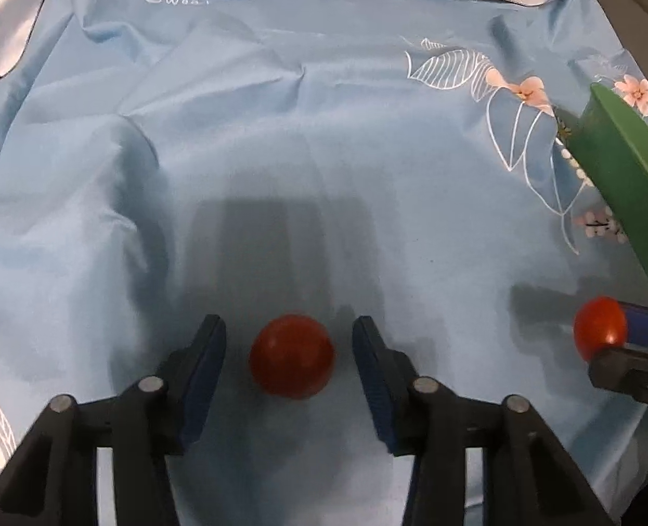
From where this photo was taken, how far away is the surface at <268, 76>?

About 15.8 centimeters

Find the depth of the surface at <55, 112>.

About 15.6 centimeters

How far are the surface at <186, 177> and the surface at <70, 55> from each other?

About 23.5 centimeters

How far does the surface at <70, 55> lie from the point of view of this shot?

About 18.6 centimeters

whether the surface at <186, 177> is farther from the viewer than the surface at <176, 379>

Yes

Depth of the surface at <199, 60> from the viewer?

About 16.4 centimeters

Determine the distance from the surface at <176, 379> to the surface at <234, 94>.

About 14.8 centimeters

